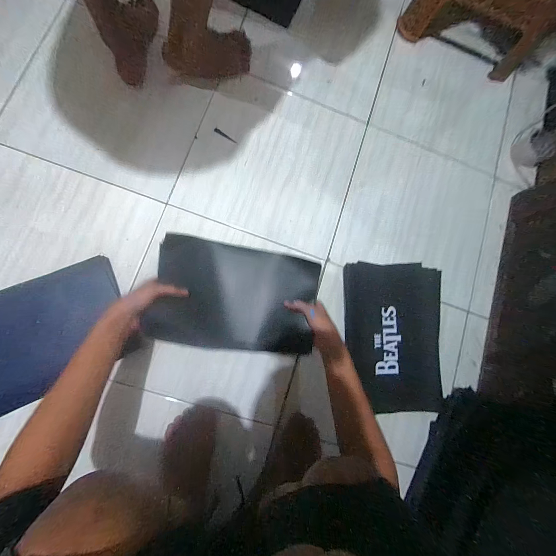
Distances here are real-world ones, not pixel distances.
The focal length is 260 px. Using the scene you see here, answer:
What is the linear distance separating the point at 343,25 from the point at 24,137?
853 millimetres

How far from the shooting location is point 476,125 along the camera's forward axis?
734mm

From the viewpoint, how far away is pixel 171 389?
548mm

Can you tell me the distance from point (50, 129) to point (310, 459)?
0.948 metres

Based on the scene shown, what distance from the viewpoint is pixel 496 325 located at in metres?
0.631

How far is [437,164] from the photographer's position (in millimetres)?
706

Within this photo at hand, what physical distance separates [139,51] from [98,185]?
315 mm

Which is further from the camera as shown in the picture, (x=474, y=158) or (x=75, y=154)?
(x=474, y=158)

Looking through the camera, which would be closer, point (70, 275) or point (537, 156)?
point (70, 275)

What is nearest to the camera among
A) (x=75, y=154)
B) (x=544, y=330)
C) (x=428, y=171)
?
(x=544, y=330)

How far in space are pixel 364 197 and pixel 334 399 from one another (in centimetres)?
48.8

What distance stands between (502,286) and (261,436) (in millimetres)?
694

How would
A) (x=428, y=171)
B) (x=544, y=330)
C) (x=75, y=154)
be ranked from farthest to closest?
(x=428, y=171)
(x=75, y=154)
(x=544, y=330)

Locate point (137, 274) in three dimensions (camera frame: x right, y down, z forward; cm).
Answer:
(-31.2, -0.8, 56.5)

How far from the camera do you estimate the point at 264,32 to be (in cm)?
67.4

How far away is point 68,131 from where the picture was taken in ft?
1.963

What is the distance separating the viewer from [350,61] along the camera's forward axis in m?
0.696

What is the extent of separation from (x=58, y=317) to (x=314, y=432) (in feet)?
1.950

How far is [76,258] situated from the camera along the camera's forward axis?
1.804ft

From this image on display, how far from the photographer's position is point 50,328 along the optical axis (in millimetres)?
527

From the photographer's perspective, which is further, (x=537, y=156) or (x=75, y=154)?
(x=537, y=156)

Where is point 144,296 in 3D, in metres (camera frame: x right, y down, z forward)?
(-0.226, 0.031, 0.435)

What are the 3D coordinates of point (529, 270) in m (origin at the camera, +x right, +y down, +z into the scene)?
(0.582, -0.017, 0.591)
